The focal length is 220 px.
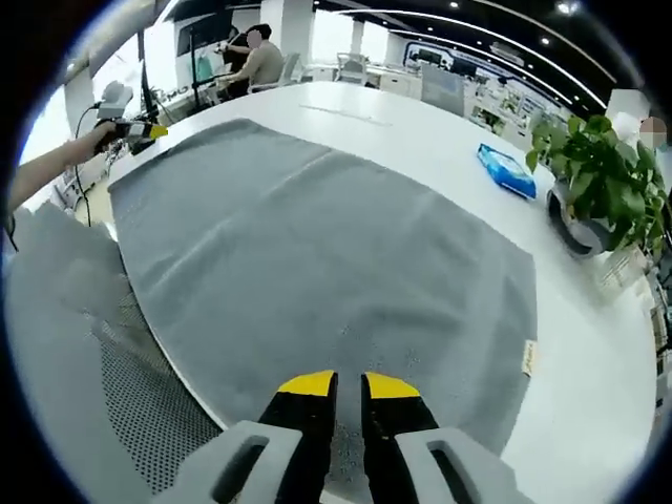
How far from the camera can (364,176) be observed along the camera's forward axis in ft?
0.923

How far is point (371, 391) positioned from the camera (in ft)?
0.281

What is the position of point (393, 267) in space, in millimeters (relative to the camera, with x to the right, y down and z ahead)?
(44, -1, 197)

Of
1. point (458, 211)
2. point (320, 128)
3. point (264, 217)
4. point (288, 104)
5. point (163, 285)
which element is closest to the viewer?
point (163, 285)

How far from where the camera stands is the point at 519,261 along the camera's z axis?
0.714 feet

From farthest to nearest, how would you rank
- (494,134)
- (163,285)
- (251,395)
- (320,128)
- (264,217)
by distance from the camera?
1. (494,134)
2. (320,128)
3. (264,217)
4. (163,285)
5. (251,395)

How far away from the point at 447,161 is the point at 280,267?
37.7cm

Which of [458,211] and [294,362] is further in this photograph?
[458,211]

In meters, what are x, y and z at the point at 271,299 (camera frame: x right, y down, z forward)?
(-0.057, 0.025, 0.169)

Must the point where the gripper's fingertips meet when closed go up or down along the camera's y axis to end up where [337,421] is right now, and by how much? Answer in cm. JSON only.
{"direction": "down", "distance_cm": 4.5}

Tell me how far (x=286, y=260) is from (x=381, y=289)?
87mm

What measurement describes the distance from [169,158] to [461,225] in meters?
0.569

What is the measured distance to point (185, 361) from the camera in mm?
129

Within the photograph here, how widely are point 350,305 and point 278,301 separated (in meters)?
0.056

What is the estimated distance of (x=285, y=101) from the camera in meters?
0.572

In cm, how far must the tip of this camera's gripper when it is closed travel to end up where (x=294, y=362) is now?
4.9

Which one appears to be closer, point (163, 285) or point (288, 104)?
point (163, 285)

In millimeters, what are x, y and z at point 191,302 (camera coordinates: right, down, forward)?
(-132, 30, 158)

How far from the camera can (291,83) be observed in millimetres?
1545

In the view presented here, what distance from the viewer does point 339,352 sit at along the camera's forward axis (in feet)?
0.491

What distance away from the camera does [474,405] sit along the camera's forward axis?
0.125 metres

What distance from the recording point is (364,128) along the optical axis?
1.359ft

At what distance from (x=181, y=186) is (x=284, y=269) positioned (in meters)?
0.250

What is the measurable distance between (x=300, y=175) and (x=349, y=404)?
26.5cm

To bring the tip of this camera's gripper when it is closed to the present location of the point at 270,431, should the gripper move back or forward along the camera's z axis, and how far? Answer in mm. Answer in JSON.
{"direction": "back", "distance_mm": 73}

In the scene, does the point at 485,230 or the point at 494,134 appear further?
the point at 494,134

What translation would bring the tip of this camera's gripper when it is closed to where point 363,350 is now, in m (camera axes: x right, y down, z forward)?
(0.003, 0.004, 0.024)
